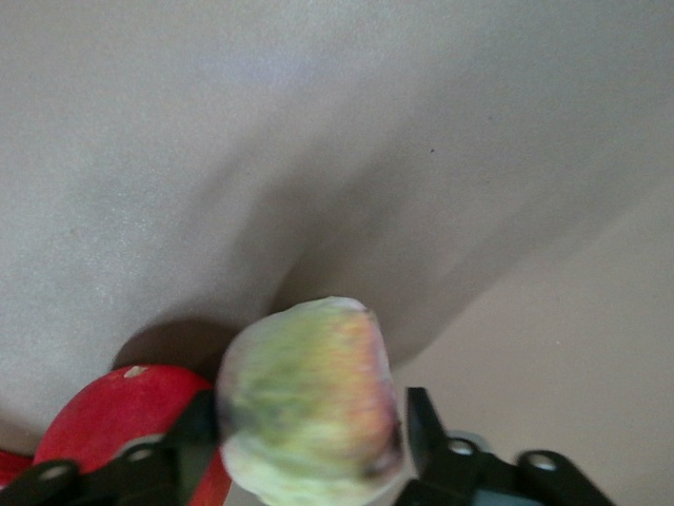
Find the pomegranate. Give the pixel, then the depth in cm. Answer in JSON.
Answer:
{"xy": [112, 416], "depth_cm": 14.0}

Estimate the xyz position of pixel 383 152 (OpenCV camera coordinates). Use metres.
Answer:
(0.017, -0.040, 0.160)

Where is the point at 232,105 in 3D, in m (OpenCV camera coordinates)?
(-0.039, -0.054, 0.149)

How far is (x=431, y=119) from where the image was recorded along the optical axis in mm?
157

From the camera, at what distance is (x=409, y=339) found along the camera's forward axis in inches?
7.72

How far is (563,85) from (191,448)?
185 mm

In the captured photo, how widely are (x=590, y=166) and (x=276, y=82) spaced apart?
0.133 m

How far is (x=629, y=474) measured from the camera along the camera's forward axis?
250 mm

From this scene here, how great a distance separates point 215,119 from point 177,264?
62mm

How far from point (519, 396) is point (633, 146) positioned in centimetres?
13.4

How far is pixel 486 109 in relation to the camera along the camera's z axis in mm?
157

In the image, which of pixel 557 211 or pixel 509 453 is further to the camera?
pixel 509 453

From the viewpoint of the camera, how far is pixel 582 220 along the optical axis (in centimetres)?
18.0

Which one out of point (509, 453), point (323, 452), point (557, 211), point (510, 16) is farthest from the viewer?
point (509, 453)

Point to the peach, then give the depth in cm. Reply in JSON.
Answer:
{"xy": [309, 402], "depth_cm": 12.7}

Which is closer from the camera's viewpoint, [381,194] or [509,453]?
[381,194]

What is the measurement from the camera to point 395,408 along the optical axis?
0.142 meters

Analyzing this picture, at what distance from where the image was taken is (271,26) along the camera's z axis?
14.0cm

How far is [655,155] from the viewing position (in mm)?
171
